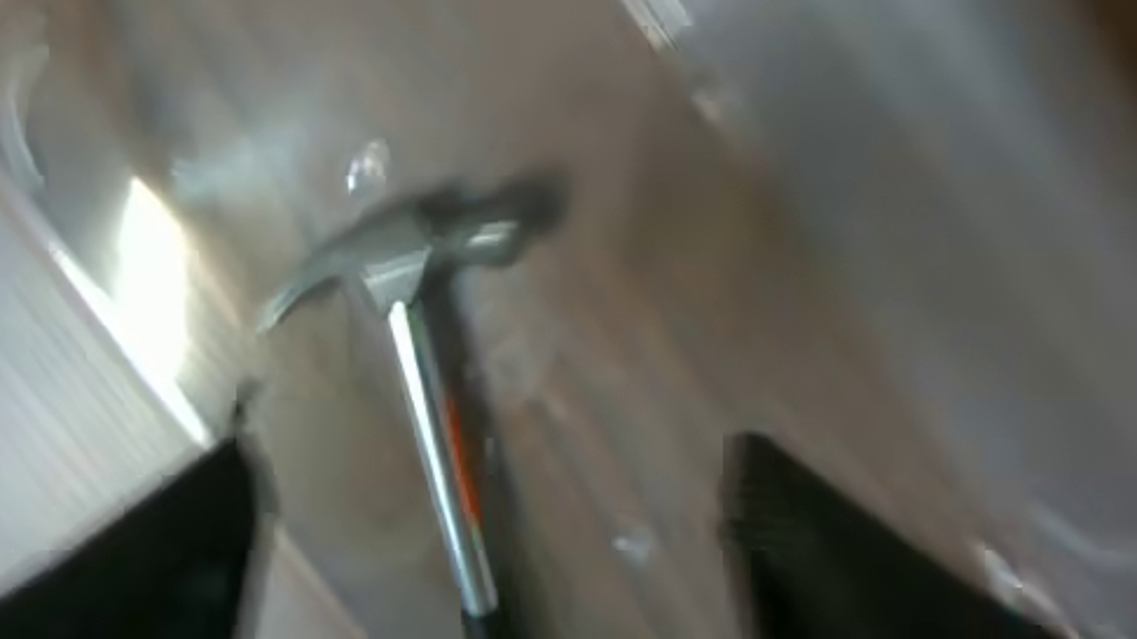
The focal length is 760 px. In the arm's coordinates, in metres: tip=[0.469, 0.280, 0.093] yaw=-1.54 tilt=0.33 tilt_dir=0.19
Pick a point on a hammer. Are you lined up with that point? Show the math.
Hammer: at (438, 232)
Going straight down, the gripper lands at: (514, 319)
Offset right in the image ≈ -0.018 m
Offset up in the image ≈ 0.022 m
Image right, in the arm's axes = (cos(yaw), sin(yaw)) = (cos(-1.54), sin(-1.54)) = (0.031, -1.000)
Image up, in the arm's axes = (-sin(yaw), cos(yaw)) = (1.000, 0.031)
Move = offset right × image right + offset up × image up = -0.018 × (0.031, -1.000) + 0.022 × (1.000, 0.031) = (0.021, 0.019) m
Goal = tip + move = (0.469, 0.280) + (0.021, 0.019) = (0.490, 0.299) m
Distance to move = √(0.021² + 0.019²) = 0.028 m
Lined up (within 0.02 m)? 0.028 ≥ 0.02, so no
